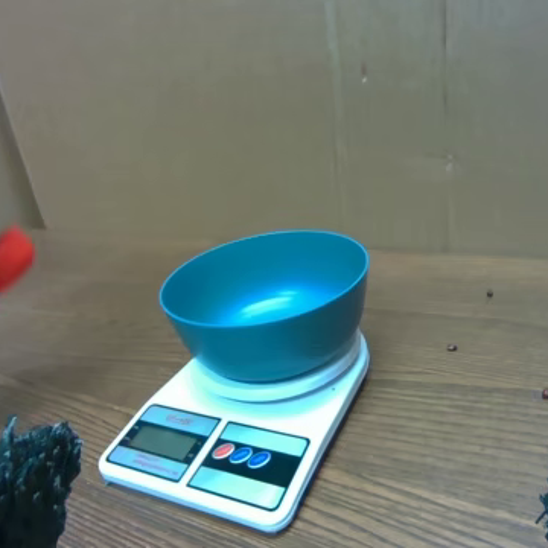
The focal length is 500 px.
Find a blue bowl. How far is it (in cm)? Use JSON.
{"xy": [261, 299], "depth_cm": 47.3}
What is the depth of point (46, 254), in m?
0.852
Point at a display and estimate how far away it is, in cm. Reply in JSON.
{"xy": [157, 440], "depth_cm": 36.0}
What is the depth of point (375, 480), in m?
0.324
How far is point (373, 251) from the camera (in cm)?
67.5
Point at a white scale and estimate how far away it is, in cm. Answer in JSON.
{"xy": [218, 449], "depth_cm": 34.1}
